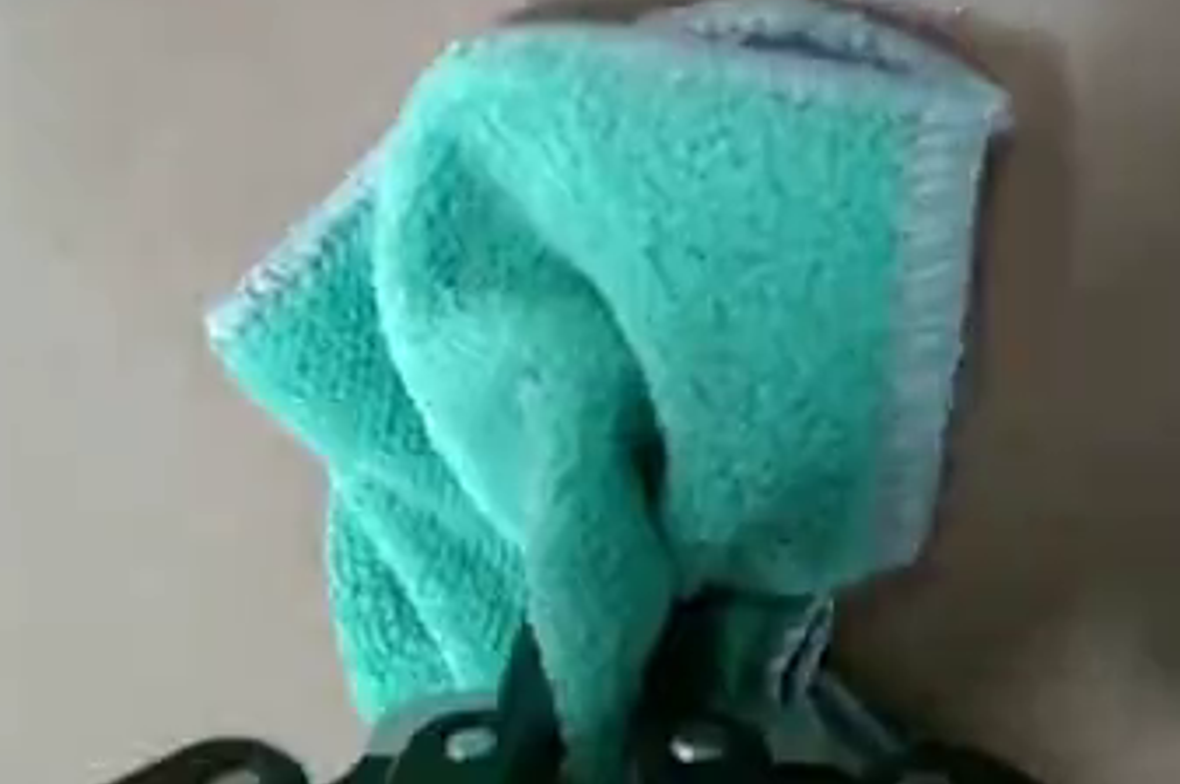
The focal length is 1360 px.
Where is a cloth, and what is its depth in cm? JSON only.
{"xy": [611, 334], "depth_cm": 12.8}
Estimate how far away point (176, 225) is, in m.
0.176
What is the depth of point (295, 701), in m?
0.209
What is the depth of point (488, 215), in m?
0.129
